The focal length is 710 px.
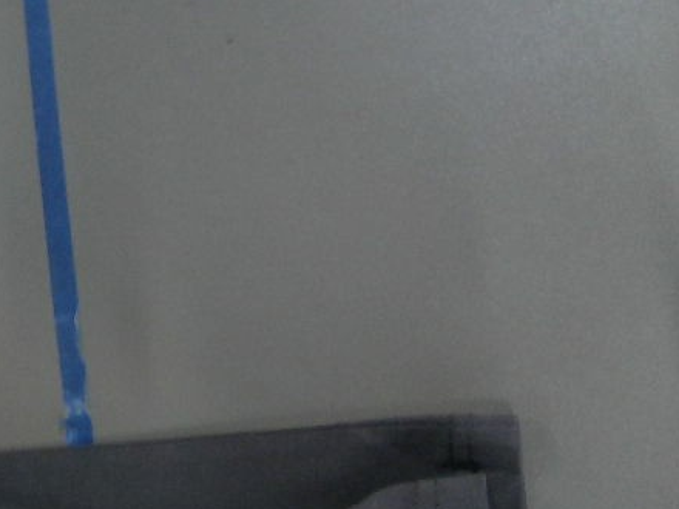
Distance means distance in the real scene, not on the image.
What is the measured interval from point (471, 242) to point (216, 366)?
0.319 ft

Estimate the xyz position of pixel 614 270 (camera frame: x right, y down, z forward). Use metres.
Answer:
(0.088, 0.005, 0.233)

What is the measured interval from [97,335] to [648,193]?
19.4cm

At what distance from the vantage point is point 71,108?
0.26 metres

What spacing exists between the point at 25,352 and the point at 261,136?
0.385 ft

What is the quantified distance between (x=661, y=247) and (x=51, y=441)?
0.22 metres

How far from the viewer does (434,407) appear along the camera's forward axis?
0.24 meters

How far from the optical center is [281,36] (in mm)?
253

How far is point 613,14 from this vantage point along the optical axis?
9.37 inches

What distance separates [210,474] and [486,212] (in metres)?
0.13

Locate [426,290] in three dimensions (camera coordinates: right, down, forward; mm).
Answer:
(29, 12, 240)

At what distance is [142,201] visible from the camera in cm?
25.7

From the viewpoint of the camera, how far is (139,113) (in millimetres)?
259

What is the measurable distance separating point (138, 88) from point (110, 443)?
0.13 m

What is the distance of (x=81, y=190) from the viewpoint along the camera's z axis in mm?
260

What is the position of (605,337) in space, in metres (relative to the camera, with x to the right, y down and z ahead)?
(0.085, 0.026, 0.231)

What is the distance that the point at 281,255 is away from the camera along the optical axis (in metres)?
0.25

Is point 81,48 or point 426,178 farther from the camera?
point 81,48

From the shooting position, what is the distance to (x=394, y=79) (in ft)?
0.81

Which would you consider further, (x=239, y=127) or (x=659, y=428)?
(x=239, y=127)
